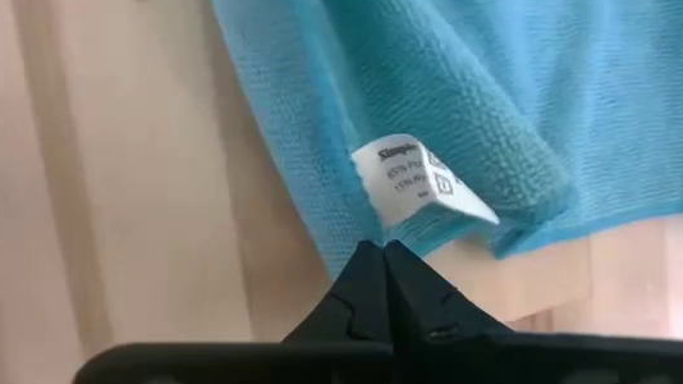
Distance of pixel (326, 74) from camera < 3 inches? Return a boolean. false
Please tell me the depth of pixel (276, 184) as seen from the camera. 4.7 inches
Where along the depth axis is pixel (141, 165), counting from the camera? 4.3 inches
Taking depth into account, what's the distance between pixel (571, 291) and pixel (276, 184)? 4.8 inches
